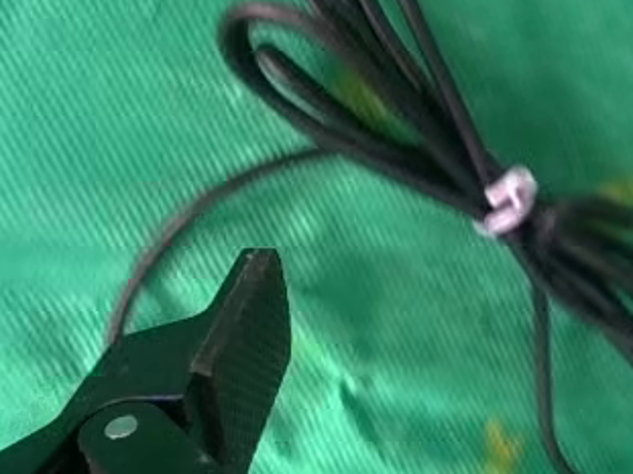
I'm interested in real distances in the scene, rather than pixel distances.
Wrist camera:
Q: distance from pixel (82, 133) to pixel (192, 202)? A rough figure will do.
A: About 0.02 meters, straight-line.
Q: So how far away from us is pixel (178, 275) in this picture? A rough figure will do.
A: It's 0.18 meters away.
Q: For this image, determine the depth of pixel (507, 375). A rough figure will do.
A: It's roughly 0.19 meters from the lens.
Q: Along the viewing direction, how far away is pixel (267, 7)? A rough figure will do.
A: Maybe 0.16 meters.
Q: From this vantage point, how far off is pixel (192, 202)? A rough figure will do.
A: Estimated at 0.18 meters.
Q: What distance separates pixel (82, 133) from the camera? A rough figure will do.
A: Looks like 0.17 meters.
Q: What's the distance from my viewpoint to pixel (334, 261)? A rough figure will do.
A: I'd estimate 0.18 meters.
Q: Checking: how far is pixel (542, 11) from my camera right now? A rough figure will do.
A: About 0.16 meters from the camera.
